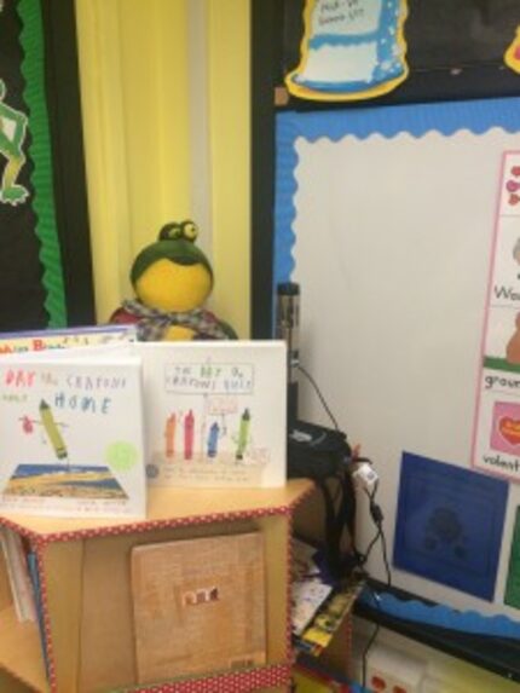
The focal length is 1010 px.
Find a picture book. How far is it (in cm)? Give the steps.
Pixel: (198, 606)
Edge pixels: (148, 682), (248, 532)
Span in pixels = √((248 - 148)² + (682 - 532)²) = 180 px
Physical span ≈ 31.8 cm
Depth = focal length · physical span / span in pixels = 1010 · 31.8 / 180 = 178.4 cm
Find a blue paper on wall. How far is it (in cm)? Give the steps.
Pixel: (450, 525)
Edge pixels: (417, 455), (481, 598)
Span in pixels = √((481 - 417)² + (598 - 455)²) = 157 px
Physical span ≈ 31.3 cm
Depth = focal length · physical span / span in pixels = 1010 · 31.3 / 157 = 201.4 cm
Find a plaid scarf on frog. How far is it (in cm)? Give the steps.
Pixel: (166, 321)
Edge pixels: (123, 309), (227, 334)
Span in pixels = √((227 - 123)² + (334 - 309)²) = 107 px
Physical span ≈ 21.8 cm
Depth = focal length · physical span / span in pixels = 1010 · 21.8 / 107 = 205.8 cm
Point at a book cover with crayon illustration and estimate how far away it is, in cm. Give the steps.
Pixel: (215, 413)
Edge pixels: (191, 342), (240, 486)
Span in pixels = √((240 - 191)² + (486 - 342)²) = 152 px
Physical span ≈ 26.9 cm
Depth = focal length · physical span / span in pixels = 1010 · 26.9 / 152 = 178.7 cm
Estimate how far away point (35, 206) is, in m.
2.096
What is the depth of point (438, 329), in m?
1.950
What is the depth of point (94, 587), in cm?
173.9
